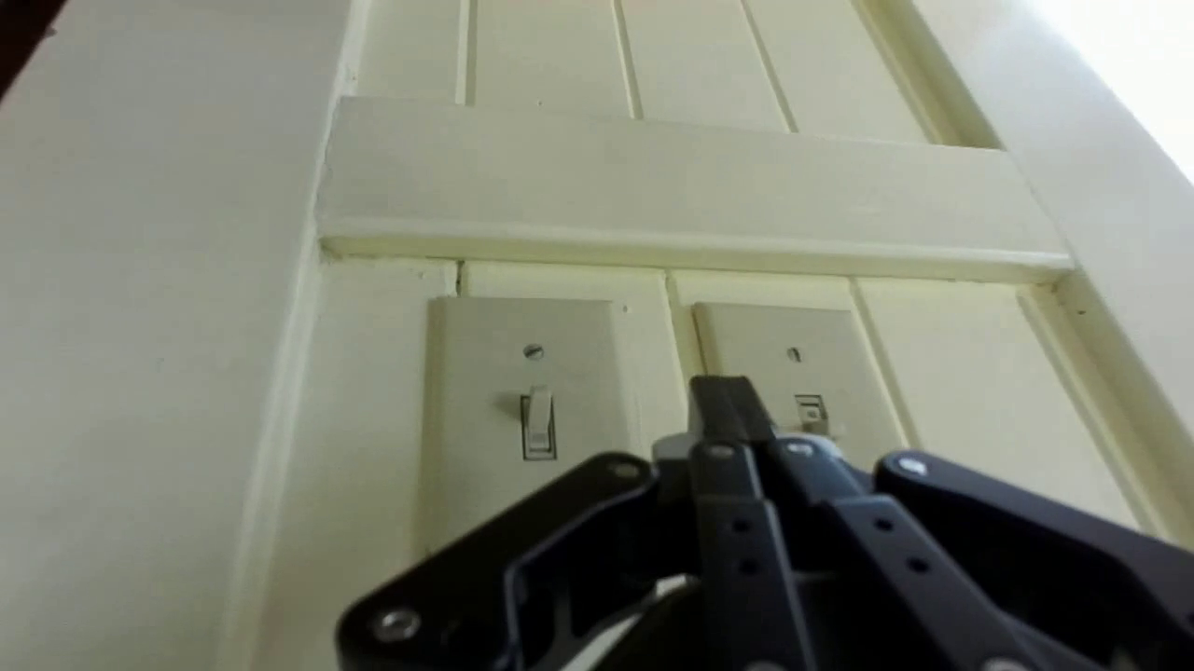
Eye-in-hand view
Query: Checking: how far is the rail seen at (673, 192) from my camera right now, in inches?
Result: About 11.0 in.
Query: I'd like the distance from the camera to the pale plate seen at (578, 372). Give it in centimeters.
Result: About 23.4 cm.
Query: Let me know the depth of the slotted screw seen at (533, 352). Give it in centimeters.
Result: About 23.6 cm.
